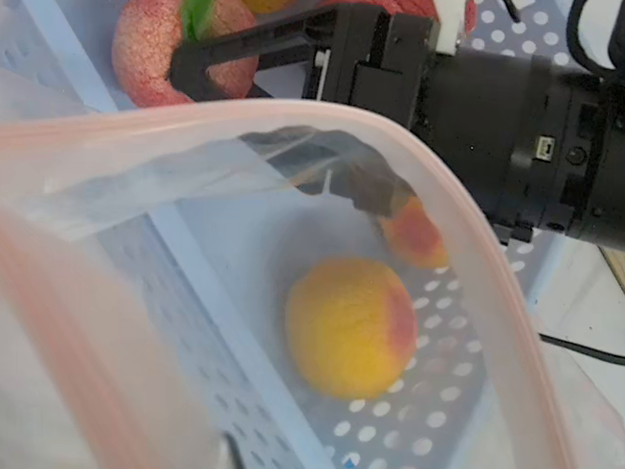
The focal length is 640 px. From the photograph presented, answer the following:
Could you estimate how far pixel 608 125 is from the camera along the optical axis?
0.666ft

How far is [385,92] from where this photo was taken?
0.206 metres

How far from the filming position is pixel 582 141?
208mm

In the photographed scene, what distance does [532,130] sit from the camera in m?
0.209

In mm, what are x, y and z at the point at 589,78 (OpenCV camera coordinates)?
(85, -48, 216)

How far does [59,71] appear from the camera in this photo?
192mm

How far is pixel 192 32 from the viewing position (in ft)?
0.803

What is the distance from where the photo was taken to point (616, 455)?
54.2cm

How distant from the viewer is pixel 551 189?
21.3 centimetres

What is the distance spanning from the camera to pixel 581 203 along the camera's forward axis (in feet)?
0.694
